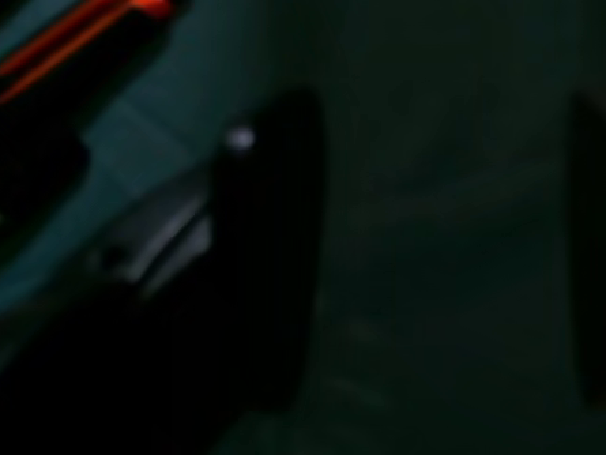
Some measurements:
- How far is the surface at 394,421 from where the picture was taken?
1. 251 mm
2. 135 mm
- 1
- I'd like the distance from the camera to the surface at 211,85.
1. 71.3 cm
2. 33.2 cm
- 2
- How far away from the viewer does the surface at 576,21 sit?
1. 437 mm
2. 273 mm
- 2
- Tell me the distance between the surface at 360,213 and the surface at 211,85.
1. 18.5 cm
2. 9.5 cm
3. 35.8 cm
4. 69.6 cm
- 2
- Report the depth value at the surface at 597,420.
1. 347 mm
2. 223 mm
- 2
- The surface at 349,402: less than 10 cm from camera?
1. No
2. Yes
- 1
